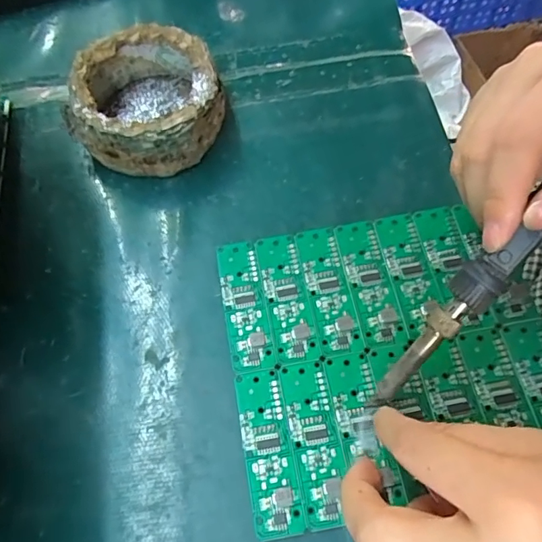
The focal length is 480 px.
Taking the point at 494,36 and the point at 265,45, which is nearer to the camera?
the point at 265,45

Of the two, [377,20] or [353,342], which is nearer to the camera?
[353,342]

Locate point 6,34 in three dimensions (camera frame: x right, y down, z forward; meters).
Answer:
(-0.191, -0.171, 0.339)

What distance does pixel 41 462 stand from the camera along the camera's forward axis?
0.224 meters

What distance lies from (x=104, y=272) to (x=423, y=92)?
0.228m

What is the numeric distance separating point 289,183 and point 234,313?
0.090 meters

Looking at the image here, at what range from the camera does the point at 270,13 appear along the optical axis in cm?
34.6

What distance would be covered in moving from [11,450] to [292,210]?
0.187 meters

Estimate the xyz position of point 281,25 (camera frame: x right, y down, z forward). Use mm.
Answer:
(8, -177, 338)

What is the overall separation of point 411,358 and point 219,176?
0.507ft

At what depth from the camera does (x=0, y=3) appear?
343mm

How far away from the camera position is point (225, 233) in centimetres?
27.1

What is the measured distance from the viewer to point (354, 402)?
21.9 centimetres

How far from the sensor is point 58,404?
23.4 centimetres

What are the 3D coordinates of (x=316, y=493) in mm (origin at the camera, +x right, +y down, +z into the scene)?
(19, 94, 204)

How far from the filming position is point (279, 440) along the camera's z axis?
0.700 ft

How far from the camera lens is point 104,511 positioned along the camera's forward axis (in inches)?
8.42

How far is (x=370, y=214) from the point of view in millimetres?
271

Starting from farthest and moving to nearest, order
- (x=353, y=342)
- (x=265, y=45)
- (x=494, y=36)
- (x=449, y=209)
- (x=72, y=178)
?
(x=494, y=36), (x=265, y=45), (x=72, y=178), (x=449, y=209), (x=353, y=342)

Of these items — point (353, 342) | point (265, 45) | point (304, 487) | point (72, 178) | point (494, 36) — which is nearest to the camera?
point (304, 487)

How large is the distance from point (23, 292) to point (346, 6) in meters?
0.293

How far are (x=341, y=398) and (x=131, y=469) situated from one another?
10.2 centimetres

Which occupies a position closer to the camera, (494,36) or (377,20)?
(377,20)
